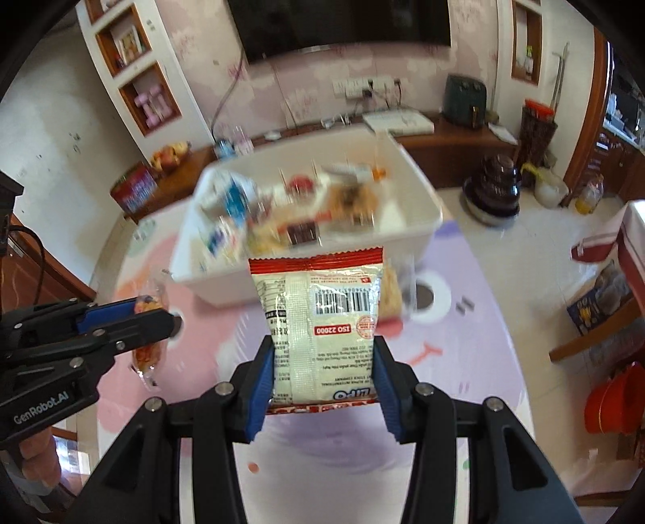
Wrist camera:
[request] Need depth of the white-and-red packet at (322,322) from the camera.
[reply] Approximately 11.6 centimeters.
[request] Looking at this photo, what's the depth of pixel (446,174)?
[reply] It's 114.9 centimeters away.
[request] From where this photo was taken, how far away is pixel (335,189)?
[reply] Close to 33.4 centimeters.
[request] is pixel (127,198) behind pixel (430,119) depth-wise
(Y/N)
[reply] N.
[request] From where the camera is, is pixel (282,358) the more distant one compared to pixel (473,246)? (Y/N)
[reply] N.
[request] How far is it from the white-and-red packet at (322,322) over to pixel (335,189)?
[reply] About 26.3 centimeters, straight-line.
[request] What depth does the camera see pixel (322,333) at?
[reply] Close to 11.5 centimeters.
[request] Straight-line distance, pixel (473,246) to pixel (282,358)?
[reply] 121.3 centimeters
